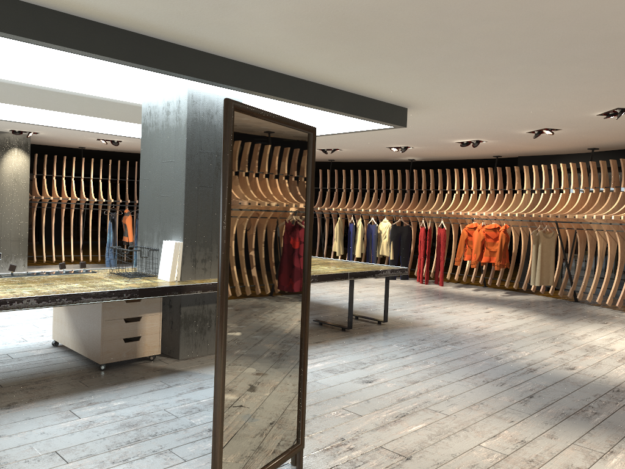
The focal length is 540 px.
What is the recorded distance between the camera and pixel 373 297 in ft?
30.9

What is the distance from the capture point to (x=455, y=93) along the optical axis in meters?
5.86

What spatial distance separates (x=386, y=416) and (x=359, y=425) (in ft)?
0.91

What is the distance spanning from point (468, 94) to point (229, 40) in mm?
2859

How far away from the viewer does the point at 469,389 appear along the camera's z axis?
4505 millimetres

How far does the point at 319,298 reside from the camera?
29.7ft

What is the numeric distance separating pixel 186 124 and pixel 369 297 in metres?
5.28

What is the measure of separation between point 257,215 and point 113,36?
244 cm

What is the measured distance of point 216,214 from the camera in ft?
17.4

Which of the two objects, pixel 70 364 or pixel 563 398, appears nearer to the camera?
pixel 563 398

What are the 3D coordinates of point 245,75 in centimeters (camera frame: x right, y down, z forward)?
(-62, -138, 499)

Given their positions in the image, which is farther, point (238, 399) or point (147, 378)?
point (147, 378)

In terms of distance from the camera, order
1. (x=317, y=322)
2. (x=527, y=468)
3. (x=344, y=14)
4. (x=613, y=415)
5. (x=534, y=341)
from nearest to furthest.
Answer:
(x=527, y=468), (x=344, y=14), (x=613, y=415), (x=534, y=341), (x=317, y=322)

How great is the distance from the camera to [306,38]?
13.9 ft

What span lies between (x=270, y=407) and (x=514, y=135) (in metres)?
7.27

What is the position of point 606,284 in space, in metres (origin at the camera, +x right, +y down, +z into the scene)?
(4.98, 1.01, 9.16)

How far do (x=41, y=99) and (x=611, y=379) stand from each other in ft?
22.3

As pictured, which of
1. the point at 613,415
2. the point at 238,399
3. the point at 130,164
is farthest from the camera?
the point at 130,164

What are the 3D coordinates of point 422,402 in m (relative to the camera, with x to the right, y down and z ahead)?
(0.84, 1.36, 4.15)

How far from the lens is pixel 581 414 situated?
4.03 metres

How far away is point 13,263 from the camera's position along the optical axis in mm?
10786

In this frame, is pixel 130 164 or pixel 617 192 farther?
pixel 130 164

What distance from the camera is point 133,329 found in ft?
15.8
